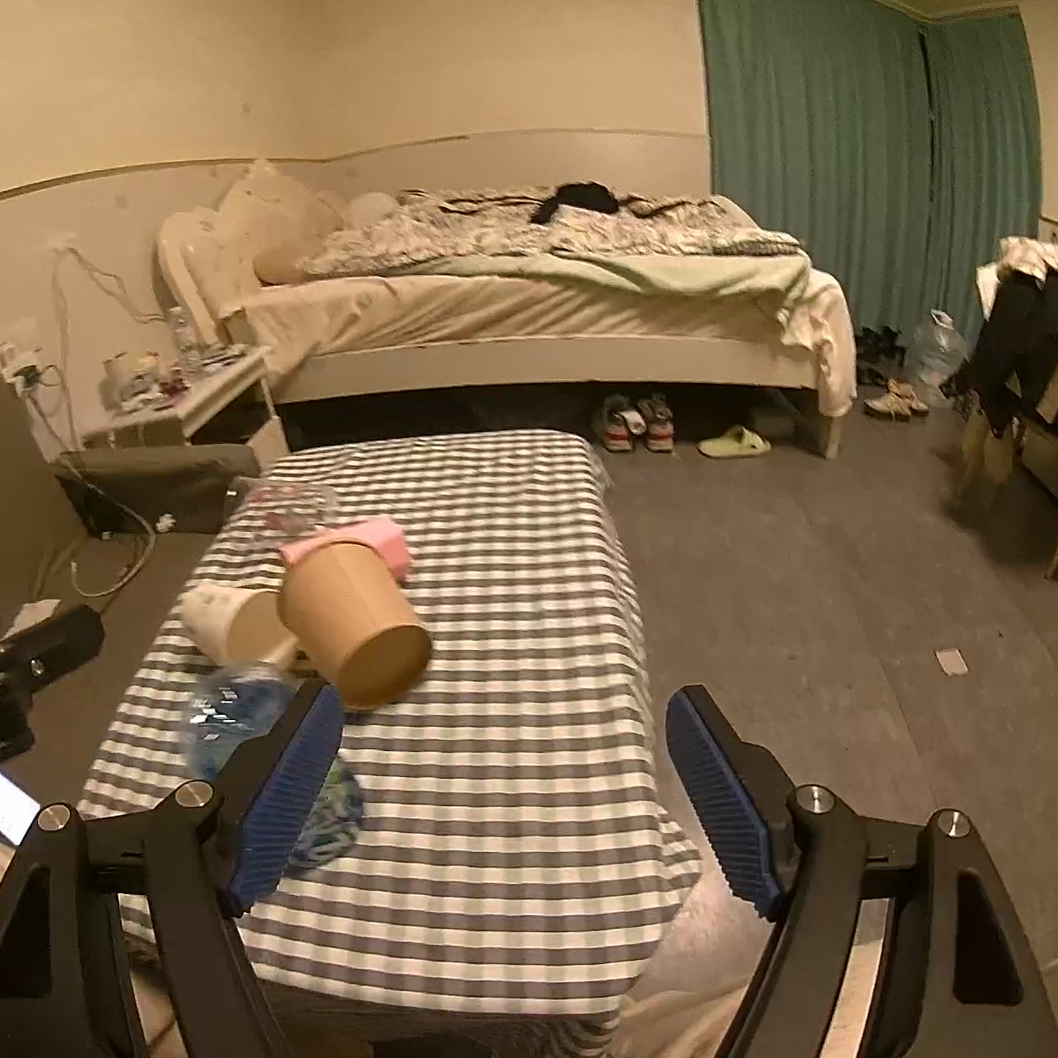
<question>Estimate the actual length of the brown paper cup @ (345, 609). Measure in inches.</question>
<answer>4.5</answer>
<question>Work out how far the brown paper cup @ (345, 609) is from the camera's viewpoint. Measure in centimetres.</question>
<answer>31.5</answer>
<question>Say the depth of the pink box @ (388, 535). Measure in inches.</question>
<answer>16.3</answer>
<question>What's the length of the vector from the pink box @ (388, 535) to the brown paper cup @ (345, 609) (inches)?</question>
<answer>4.3</answer>
